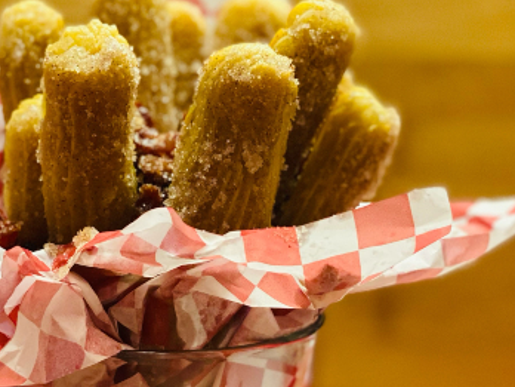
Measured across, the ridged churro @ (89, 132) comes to 2.2 centimeters.
